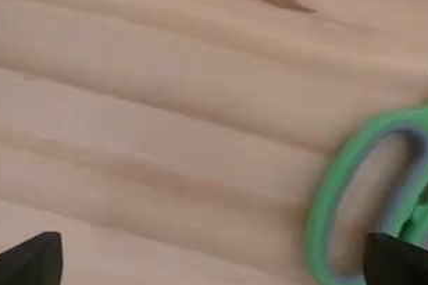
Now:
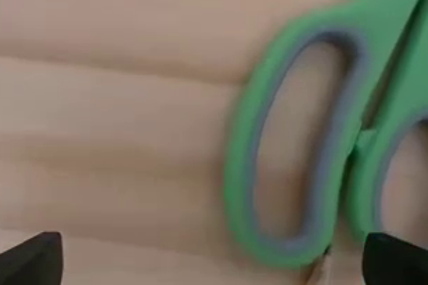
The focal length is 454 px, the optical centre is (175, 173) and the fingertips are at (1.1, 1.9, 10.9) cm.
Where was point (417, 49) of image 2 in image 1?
out of view
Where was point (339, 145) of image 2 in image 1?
[400, 212]
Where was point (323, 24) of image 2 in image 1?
[400, 122]
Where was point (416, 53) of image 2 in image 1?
out of view
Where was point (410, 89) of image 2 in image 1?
out of view
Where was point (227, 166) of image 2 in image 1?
[312, 216]
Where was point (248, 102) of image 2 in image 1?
[336, 171]
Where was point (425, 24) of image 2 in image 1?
out of view
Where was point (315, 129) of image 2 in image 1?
[381, 197]
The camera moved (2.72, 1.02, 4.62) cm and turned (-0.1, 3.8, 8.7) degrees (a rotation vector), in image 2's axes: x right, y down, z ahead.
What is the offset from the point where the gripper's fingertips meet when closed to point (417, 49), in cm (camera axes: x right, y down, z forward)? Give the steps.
Match in image 1: out of view, so can't triangulate
Depth by eye ≈ 12.2 cm
Right of the camera = (x - centre x) × depth / focal length = (417 - 175) × 12.2 / 454 = 6.5 cm
Down from the camera = (y - centre y) × depth / focal length = (49 - 173) × 12.2 / 454 = -3.3 cm
Offset = (right, down, depth) - fingertips = (6.5, -3.3, 12.2) - (1.1, 1.9, 10.9) = (5.4, -5.2, 1.3) cm
Between the fingers? no
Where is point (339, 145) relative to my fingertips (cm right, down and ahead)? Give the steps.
Match in image 1: (400, 212)
Lens distortion: small
Without the rotation = (400, 212) rotated by (0.1, -3.8, -8.7) degrees = (367, 179)
Parallax in y = 179 - 145 = 34 px
Pixels from centre = 179 - 173 = 6 px
Depth = (focal length × move down - pixels from centre × move ahead) / parallax = (454 × 1.02 - 6 × 4.62) / 34 = (463.08 - 27.72) / 34 = 435.36 / 34 = 12.8 cm
Right of the camera = (x - centre x) × depth / focal length = (339 - 175) × 12.8 / 454 = 4.6 cm
Down from the camera = (y - centre y) × depth / focal length = (145 - 173) × 12.8 / 454 = -0.8 cm
Offset = (right, down, depth) - fingertips = (4.6, -0.8, 12.8) - (1.1, 1.9, 10.9) = (3.5, -2.7, 1.9) cm
Between the fingers? no
